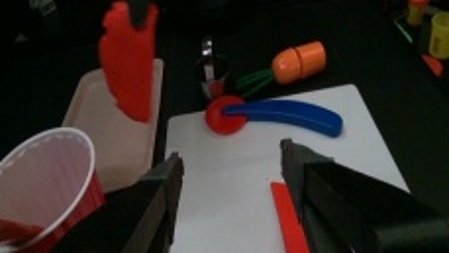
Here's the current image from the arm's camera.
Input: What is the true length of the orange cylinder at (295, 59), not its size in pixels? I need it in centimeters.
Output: 9.3 centimeters
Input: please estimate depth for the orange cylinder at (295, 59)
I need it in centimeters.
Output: 49.9 centimeters
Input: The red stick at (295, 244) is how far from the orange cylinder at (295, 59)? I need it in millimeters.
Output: 244 millimeters
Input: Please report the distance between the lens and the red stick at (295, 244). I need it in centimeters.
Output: 32.8 centimeters
